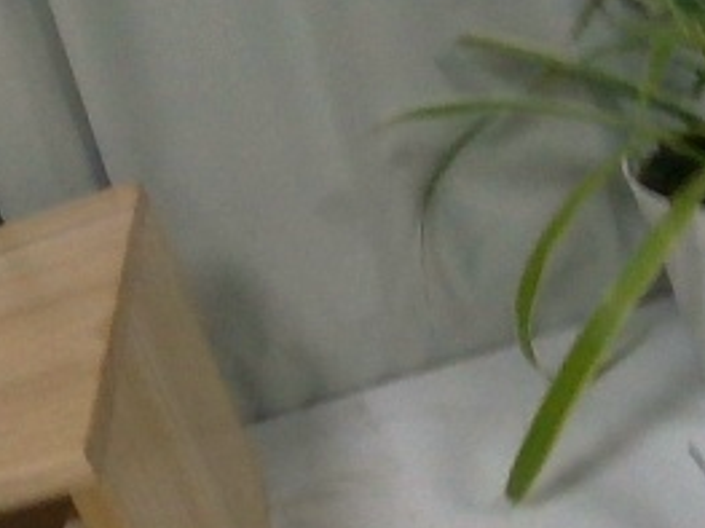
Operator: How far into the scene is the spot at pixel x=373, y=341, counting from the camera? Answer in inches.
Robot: 26.7 inches
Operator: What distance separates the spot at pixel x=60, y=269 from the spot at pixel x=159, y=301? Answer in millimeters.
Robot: 48 millimeters
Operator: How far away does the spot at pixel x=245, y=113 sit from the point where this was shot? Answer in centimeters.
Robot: 59.9 centimeters
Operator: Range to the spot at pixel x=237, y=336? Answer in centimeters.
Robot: 66.3 centimeters
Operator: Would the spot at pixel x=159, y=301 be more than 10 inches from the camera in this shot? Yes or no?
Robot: yes
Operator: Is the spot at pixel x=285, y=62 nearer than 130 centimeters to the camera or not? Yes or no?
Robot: yes
